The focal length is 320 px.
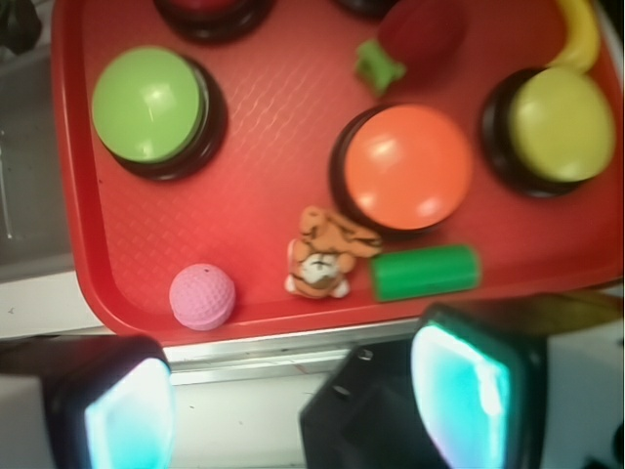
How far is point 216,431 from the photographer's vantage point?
228mm

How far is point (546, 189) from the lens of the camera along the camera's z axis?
7.77 inches

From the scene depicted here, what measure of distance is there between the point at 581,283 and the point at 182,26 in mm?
325

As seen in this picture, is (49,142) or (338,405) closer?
(338,405)

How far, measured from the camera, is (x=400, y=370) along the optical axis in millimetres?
195

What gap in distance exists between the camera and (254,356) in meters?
0.22

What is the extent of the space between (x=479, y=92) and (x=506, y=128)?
4.2cm

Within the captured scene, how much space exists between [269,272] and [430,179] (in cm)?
11.7

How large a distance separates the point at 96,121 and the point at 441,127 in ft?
0.68

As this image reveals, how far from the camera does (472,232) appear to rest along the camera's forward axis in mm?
216

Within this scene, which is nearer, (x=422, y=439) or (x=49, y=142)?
(x=422, y=439)

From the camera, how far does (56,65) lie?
0.21m

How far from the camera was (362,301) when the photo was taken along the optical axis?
8.20 inches

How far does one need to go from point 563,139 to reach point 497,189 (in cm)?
4.9

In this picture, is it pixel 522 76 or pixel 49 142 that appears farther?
pixel 49 142

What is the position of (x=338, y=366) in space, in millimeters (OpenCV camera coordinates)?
(27, 82, 206)

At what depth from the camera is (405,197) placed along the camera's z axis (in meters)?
0.18

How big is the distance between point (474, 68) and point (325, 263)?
17.3cm

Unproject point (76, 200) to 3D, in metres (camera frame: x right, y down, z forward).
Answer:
(-0.146, -0.025, 0.206)

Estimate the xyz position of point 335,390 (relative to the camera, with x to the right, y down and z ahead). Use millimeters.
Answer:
(24, 95, 199)

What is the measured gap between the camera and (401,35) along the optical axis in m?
0.18
